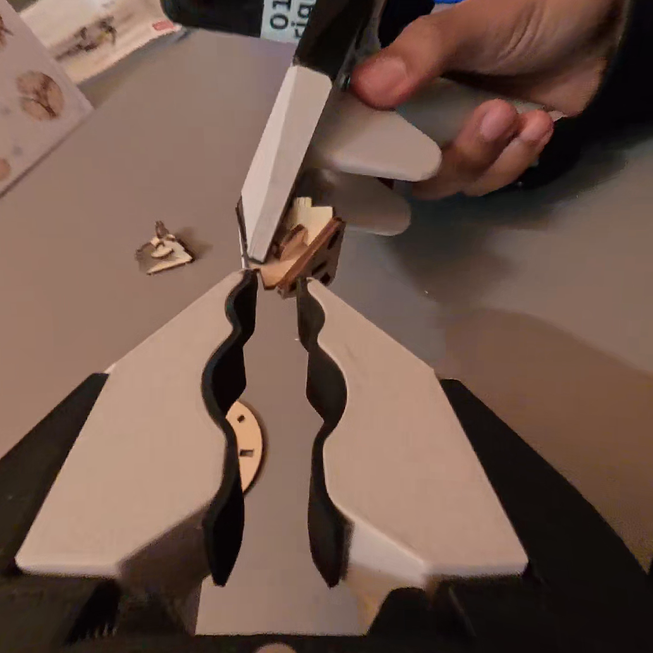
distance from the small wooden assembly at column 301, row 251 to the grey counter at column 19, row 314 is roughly 221 millimetres
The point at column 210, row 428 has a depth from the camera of 82 millimetres.
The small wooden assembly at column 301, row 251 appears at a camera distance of 155 millimetres.
